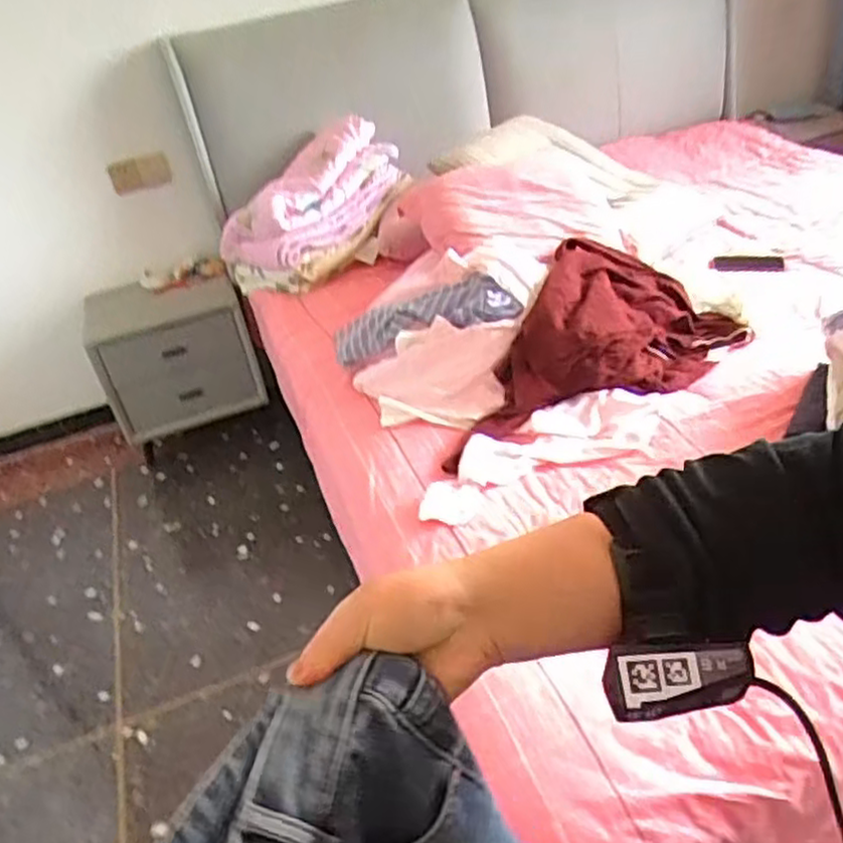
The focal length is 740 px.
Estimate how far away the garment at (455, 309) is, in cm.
145.6
